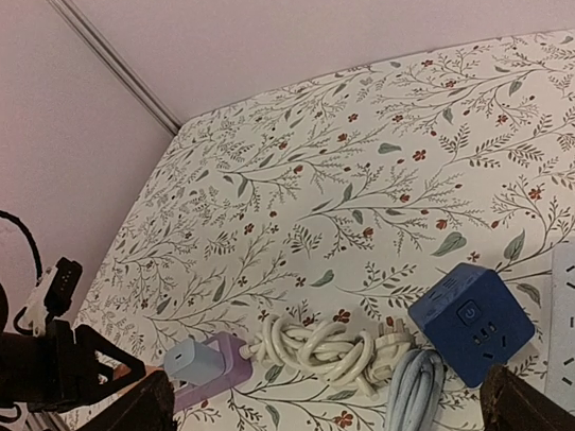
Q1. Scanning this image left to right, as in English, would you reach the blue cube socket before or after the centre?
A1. after

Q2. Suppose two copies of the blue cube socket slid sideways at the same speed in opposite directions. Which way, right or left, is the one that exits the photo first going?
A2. right

